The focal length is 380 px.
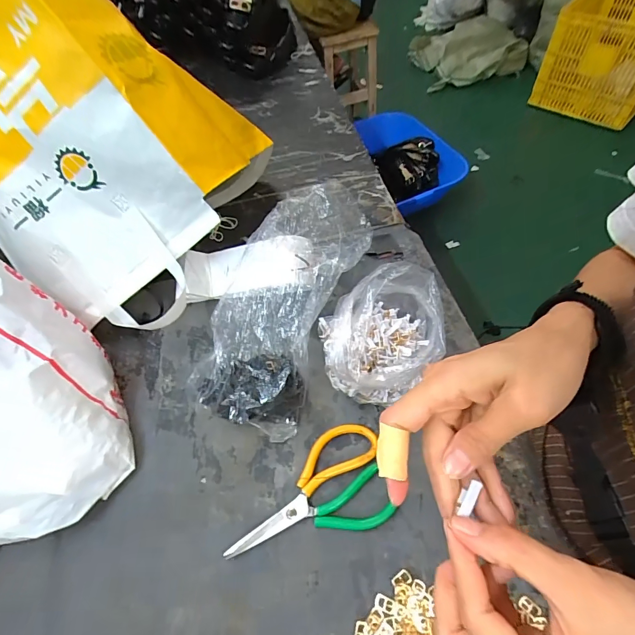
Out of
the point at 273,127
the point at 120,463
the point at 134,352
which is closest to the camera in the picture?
the point at 120,463

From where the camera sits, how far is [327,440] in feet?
1.449

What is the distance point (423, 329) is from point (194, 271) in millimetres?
332

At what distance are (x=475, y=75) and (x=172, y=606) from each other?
8.289 ft

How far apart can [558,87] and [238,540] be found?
7.610 feet

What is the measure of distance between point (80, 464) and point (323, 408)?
0.895 feet

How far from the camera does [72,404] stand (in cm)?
42.0

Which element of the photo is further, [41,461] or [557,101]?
[557,101]

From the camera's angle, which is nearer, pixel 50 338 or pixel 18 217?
pixel 50 338

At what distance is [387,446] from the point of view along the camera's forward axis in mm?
210

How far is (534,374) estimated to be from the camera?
0.648 feet

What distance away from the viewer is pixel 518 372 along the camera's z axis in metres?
0.198

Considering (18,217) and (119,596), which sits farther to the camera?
(18,217)

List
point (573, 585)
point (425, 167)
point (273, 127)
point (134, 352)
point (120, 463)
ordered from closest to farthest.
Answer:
point (573, 585)
point (120, 463)
point (134, 352)
point (273, 127)
point (425, 167)

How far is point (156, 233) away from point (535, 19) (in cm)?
261.1

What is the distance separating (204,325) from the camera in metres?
0.540

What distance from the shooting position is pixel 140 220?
0.503 meters

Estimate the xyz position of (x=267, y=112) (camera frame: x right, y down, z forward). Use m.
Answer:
(-0.108, -0.447, 0.824)

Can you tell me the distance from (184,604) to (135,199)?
467 millimetres

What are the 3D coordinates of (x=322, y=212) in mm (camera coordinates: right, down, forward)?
(6, -127, 457)

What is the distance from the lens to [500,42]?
7.035 ft

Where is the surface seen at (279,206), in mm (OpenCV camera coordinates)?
(-50, -146, 498)

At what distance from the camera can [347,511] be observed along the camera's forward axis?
0.404 metres
